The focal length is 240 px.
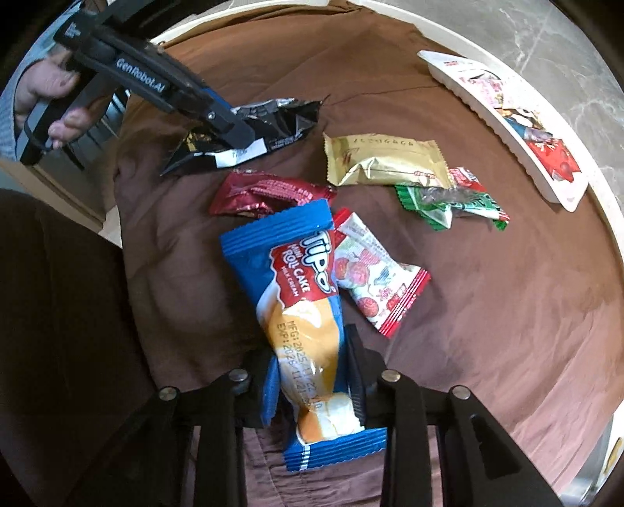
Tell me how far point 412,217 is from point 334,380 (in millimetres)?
104

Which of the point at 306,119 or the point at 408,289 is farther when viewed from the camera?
the point at 306,119

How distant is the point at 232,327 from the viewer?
0.388 ft

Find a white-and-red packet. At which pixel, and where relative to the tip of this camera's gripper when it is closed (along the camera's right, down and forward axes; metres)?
(374,273), offset (0.030, -0.034, -0.012)

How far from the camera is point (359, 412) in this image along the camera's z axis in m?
0.069

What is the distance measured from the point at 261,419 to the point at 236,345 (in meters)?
0.060

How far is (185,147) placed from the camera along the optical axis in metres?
0.134

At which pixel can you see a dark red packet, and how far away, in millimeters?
(269, 193), 128 millimeters

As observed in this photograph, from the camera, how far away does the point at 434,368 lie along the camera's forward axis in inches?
4.14

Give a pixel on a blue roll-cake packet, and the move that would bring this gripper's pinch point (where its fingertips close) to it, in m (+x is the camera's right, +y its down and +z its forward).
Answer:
[296, 312], offset (-0.008, -0.019, -0.037)

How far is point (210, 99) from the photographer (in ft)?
0.334

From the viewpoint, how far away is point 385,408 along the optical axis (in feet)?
0.208

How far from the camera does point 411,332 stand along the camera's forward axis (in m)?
0.113

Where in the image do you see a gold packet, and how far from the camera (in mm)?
(386, 162), 126 mm

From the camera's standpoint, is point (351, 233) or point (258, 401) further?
point (351, 233)

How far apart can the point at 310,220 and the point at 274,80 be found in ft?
0.635

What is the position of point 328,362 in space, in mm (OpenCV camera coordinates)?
(6, 39, 92)

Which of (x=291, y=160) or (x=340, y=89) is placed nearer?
(x=291, y=160)

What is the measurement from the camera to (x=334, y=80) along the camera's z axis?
0.186 meters

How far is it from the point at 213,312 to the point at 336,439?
3.57 inches

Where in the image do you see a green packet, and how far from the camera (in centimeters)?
(441, 205), 12.2 centimeters

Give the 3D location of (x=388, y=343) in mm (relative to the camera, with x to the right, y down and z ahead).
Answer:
(38, 38, 113)
